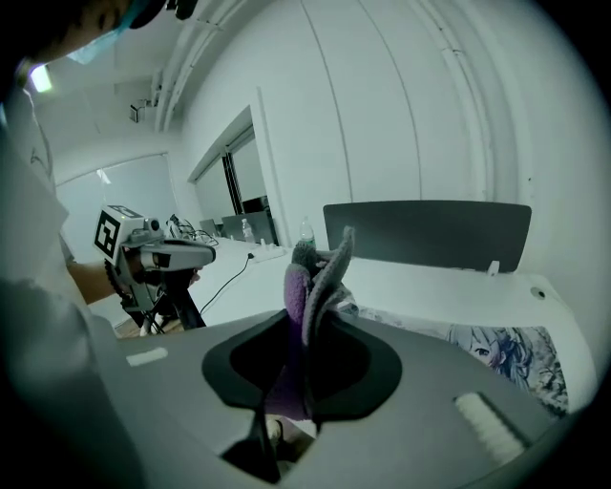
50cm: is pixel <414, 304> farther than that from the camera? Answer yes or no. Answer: No.
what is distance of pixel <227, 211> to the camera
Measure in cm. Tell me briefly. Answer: The estimated depth of pixel <227, 211> from the camera is 171.4cm.
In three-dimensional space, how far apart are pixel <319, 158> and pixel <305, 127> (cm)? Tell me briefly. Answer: Between pixel <319, 158> and pixel <305, 127>, the distance is 18.8cm.
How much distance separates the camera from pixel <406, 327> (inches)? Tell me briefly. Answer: Pixel <406, 327> sits 11.0in from the camera.
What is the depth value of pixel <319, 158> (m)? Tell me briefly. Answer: The distance from the camera to pixel <319, 158> is 0.670m.
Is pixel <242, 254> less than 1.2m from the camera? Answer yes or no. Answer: Yes.
